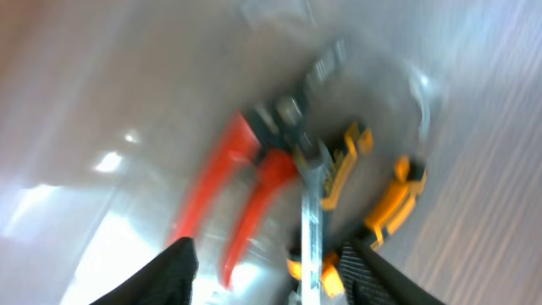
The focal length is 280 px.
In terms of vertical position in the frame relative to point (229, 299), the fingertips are further up.
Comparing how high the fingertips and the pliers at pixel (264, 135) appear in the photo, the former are lower.
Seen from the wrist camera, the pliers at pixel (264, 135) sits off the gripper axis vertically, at 0.010 meters up.
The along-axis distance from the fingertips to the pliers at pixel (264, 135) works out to 0.080 meters.
